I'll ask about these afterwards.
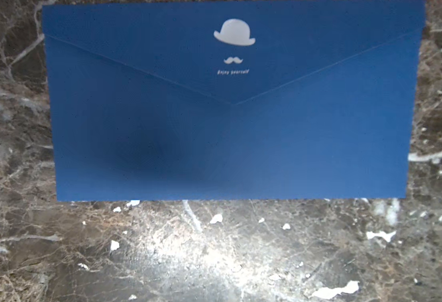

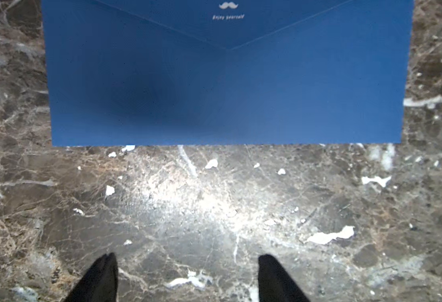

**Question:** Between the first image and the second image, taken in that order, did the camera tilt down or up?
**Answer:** down

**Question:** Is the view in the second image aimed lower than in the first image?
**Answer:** yes

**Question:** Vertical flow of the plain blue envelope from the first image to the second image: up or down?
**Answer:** up

